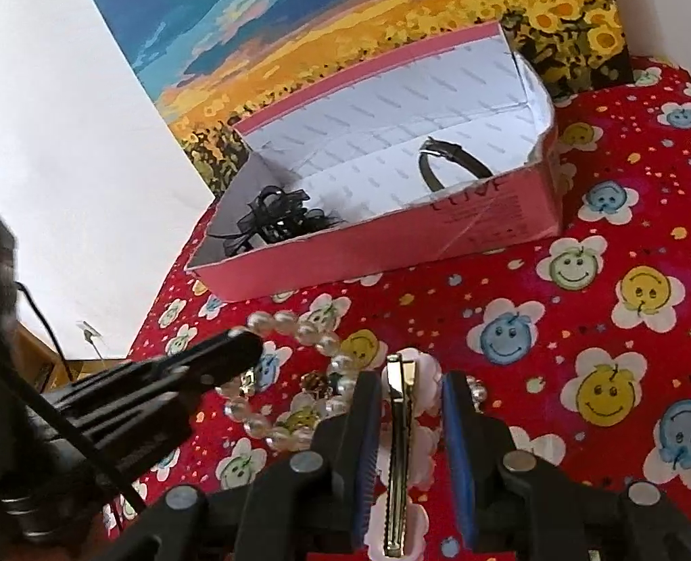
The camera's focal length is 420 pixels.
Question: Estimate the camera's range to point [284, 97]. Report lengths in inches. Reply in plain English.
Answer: Measured from the camera, point [284, 97] is 14.0 in away.

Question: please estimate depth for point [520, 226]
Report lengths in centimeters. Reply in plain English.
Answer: Point [520, 226] has a depth from the camera of 21.2 cm.

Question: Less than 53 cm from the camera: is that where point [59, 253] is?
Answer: No.

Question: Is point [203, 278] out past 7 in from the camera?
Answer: Yes.

